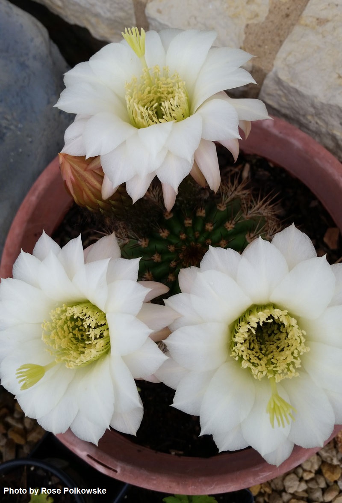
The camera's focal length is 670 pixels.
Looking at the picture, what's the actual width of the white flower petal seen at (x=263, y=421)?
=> 26 mm.
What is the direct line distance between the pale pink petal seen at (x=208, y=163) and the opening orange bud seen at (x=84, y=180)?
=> 80 mm.
